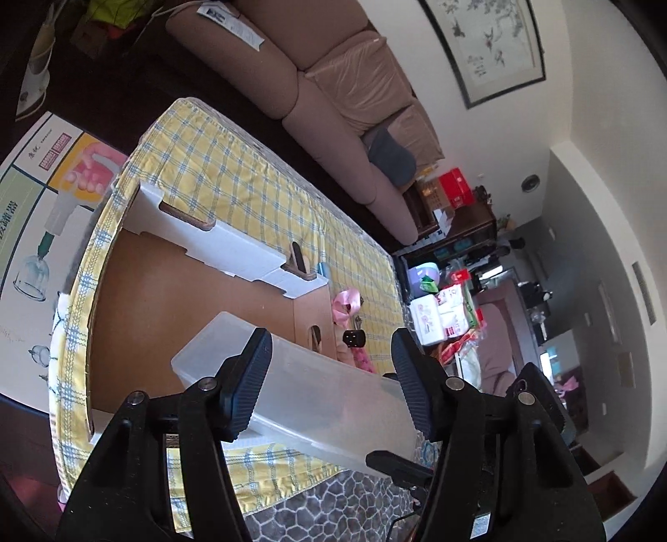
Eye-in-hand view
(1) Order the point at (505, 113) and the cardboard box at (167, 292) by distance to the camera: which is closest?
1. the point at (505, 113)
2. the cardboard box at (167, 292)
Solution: 2
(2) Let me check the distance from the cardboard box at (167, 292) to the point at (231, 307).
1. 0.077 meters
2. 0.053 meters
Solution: 1
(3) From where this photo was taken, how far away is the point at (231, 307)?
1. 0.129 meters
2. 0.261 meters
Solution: 2
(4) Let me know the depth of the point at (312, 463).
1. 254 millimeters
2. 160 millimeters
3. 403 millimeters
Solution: 1
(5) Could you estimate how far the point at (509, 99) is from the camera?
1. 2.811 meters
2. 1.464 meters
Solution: 2
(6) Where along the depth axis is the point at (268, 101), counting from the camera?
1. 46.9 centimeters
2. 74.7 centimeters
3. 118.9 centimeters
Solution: 2
